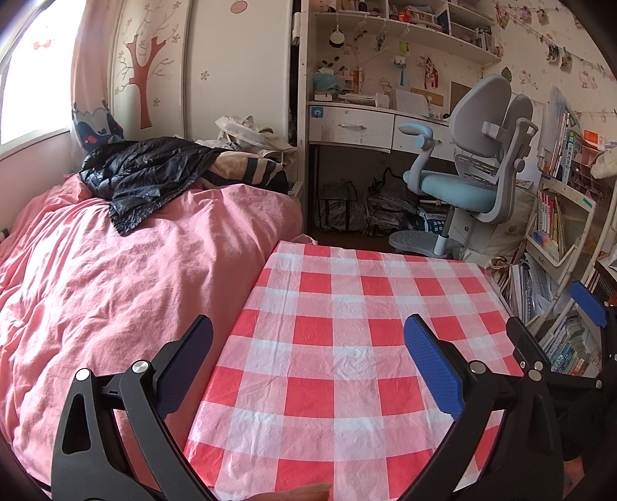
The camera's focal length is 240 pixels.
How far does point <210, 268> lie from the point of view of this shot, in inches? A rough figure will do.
about 14 in
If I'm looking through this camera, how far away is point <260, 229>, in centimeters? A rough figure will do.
about 52 cm
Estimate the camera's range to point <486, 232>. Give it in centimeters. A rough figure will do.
about 83 cm
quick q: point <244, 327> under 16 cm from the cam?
nope
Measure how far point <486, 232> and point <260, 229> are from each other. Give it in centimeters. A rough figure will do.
about 95 cm
